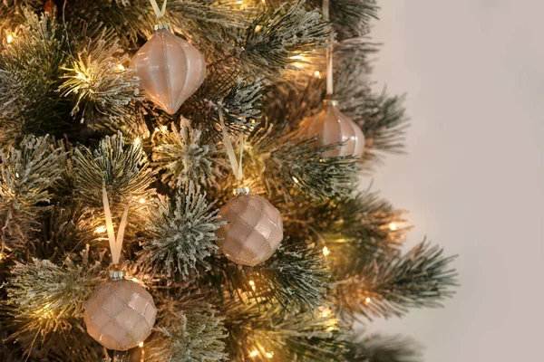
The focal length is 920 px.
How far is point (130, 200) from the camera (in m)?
0.984
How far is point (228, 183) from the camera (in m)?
1.103
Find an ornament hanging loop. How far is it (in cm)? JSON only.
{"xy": [111, 231], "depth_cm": 96.6}
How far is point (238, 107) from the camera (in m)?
1.006
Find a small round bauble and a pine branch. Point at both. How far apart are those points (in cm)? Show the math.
Small round bauble: at (169, 69), depth ~ 97.4 cm
Pine branch: at (273, 279), depth ~ 105.4 cm
Gap in the image plane ~ 25.5 cm
Depth gap = 105.4 - 97.4 = 8.0 cm
Distance = sqrt(gap in the image plane**2 + depth gap**2) = sqrt(25.5**2 + 8.0**2) = 26.7 cm
